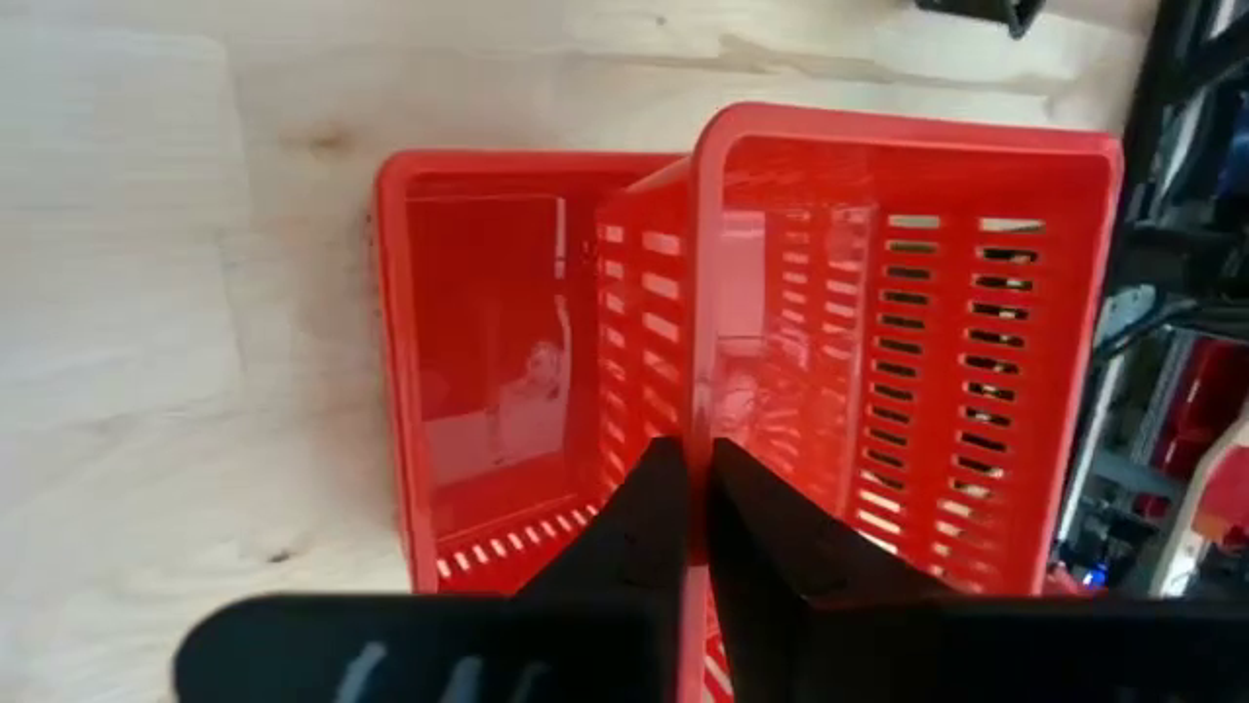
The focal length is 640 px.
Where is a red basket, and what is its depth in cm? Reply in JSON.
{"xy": [805, 291], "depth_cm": 19.5}
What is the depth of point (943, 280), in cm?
17.0
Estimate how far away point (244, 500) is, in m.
0.188
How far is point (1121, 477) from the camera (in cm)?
234.0
